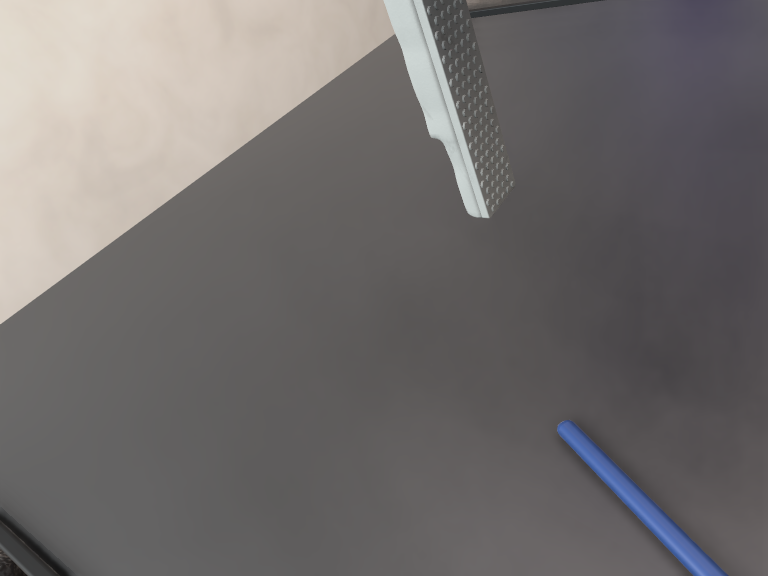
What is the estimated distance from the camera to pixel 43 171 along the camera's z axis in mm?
2436

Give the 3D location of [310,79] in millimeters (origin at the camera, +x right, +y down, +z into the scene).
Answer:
(-396, -1122, 3418)

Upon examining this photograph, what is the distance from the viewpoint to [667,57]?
770 millimetres

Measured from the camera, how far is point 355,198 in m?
0.732

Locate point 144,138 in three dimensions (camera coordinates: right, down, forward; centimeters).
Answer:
(-103.1, -64.4, 273.4)

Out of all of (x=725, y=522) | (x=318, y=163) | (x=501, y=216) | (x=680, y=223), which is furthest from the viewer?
(x=318, y=163)

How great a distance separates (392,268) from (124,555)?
1.040ft

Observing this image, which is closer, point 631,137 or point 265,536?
point 265,536

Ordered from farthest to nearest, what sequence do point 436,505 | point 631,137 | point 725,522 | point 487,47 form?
point 487,47 > point 631,137 > point 436,505 > point 725,522

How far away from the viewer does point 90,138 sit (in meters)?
2.556

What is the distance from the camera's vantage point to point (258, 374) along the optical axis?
53.1 centimetres

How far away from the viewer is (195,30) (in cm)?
284.6

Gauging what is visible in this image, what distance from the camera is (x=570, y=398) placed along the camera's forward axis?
0.411m

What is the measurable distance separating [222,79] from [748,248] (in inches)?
113.70

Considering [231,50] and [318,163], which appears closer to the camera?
[318,163]

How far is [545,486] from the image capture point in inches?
14.44

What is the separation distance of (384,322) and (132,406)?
23.1cm

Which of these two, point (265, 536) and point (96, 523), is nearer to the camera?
point (265, 536)

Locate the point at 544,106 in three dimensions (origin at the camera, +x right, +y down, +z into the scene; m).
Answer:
(0.194, -0.220, 0.768)

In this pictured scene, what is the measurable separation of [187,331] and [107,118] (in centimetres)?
231.1

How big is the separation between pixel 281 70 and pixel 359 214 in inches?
110.41

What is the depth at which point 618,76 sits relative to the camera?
2.527 feet

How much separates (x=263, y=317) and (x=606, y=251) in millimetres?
310
